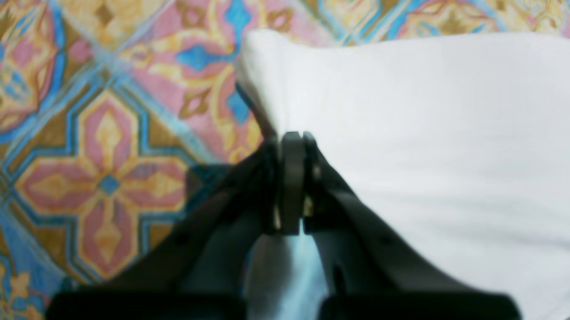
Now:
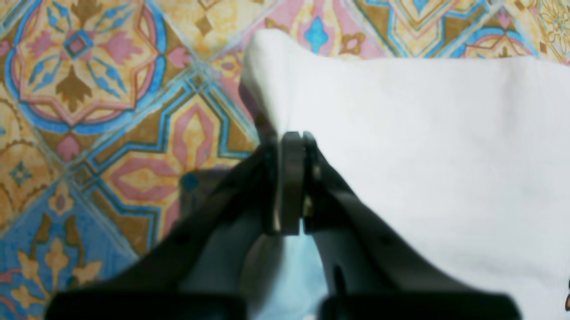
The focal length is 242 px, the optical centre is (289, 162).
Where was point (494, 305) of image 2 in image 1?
on the gripper
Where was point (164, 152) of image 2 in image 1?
[75, 155]
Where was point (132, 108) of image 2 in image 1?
[35, 110]
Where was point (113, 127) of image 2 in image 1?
[20, 133]
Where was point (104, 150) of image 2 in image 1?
[14, 158]
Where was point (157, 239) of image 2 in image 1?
[78, 248]
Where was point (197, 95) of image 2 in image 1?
[106, 90]
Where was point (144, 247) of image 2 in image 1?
[64, 259]
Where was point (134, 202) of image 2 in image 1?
[48, 211]
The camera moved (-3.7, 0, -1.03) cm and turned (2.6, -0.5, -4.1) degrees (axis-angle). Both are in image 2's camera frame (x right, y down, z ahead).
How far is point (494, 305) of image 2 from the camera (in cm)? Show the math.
Match in image 1: it moves with the camera, so can't triangulate
Depth by eye ≈ 4.0 cm
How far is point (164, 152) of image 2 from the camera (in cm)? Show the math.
Match in image 1: (75, 155)
Lens distortion: small
Corrected for the turn = (75, 155) rotated by (-2.6, 0.5, 4.1) degrees = (80, 151)
Disparity in x = 80 - 164 = -84 px
Pixels from centre = 80 - 289 = -209 px
Depth = (focal length * move right - pixels from centre * move ahead) / disparity = (242 * (-3.7) - (-209) * (-1.03)) / (-84) = (-895.4 - 215.27) / (-84) = -1110.67 / (-84) = 13.2 cm
